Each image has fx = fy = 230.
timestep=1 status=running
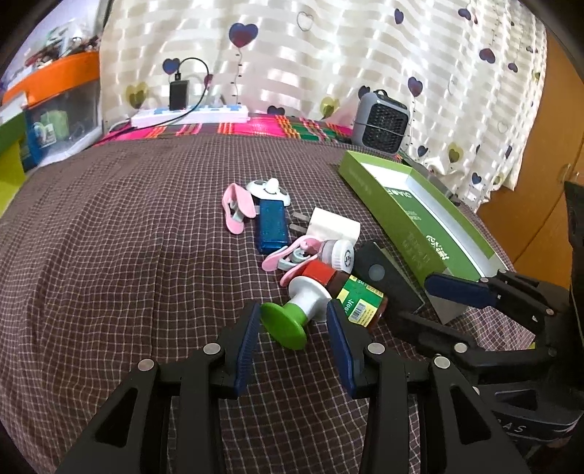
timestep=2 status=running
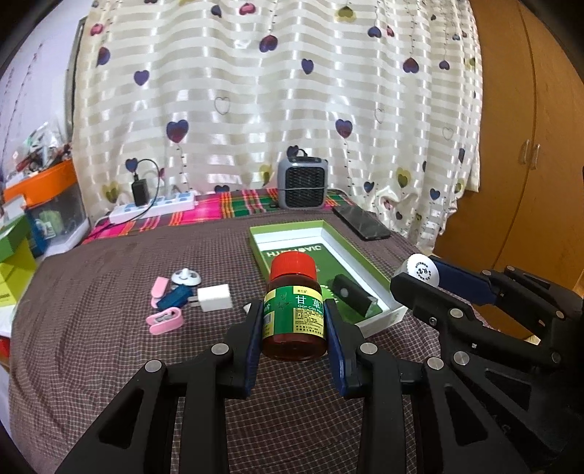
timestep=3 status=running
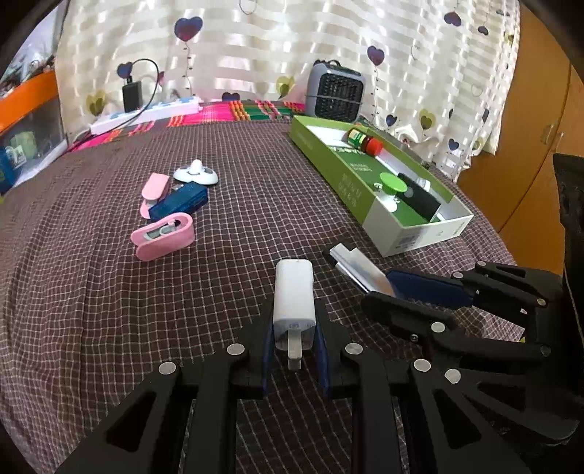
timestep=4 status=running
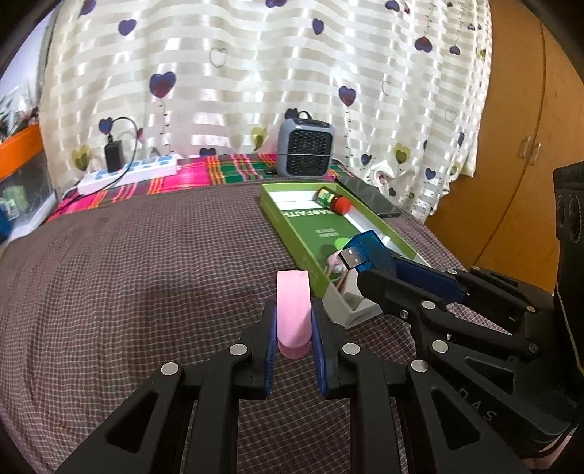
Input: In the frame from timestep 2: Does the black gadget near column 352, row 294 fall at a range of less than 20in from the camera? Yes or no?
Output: Yes.
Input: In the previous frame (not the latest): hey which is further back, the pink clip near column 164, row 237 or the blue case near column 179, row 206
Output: The blue case.
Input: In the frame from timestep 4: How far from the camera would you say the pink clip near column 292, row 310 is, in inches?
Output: 4.1in.
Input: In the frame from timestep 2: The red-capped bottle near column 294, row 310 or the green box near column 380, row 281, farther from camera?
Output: The green box.
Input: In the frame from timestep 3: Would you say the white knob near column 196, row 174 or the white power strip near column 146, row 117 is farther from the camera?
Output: The white power strip.
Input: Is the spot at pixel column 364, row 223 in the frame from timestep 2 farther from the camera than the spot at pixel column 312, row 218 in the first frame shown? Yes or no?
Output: Yes.
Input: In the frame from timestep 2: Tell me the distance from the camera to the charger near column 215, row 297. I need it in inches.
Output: 9.9in.
